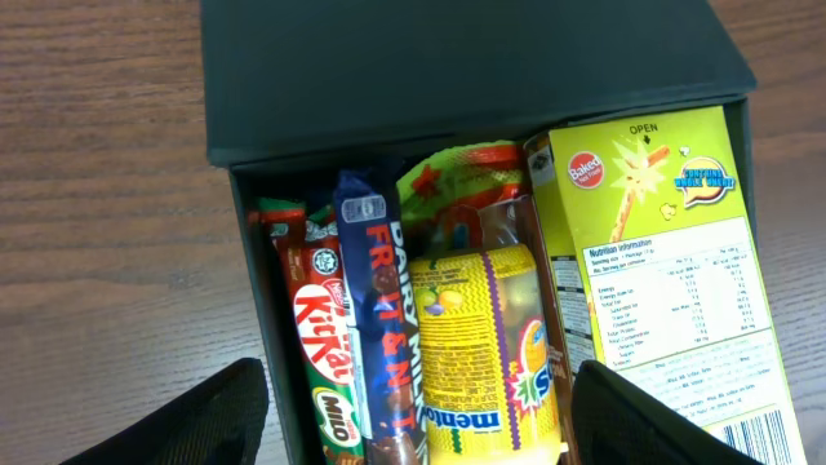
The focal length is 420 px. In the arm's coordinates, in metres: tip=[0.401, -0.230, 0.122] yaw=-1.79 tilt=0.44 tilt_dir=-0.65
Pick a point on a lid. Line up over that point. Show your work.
Lid: at (333, 72)
Going straight down, the gripper lands at: (386, 326)
Gap right in the picture ≈ -0.017 m
Gap up in the picture ≈ 0.086 m
Picture right, in the arm's axes = (cos(yaw), sin(yaw)) = (cos(-1.79), sin(-1.79)) = (-0.217, -0.976)
Picture up, in the arm's axes = (-sin(yaw), cos(yaw)) = (0.976, -0.217)
Move = gap right × picture right + gap up × picture up = -0.017 × (-0.217, -0.976) + 0.086 × (0.976, -0.217) = (0.088, -0.002) m
Goal = tip + move = (0.401, -0.230) + (0.088, -0.002) = (0.489, -0.232) m
Distance to move = √(0.088² + (-0.002)²) = 0.088 m
Lined up before moving (within 0.02 m)? 0.088 ≥ 0.02, so no
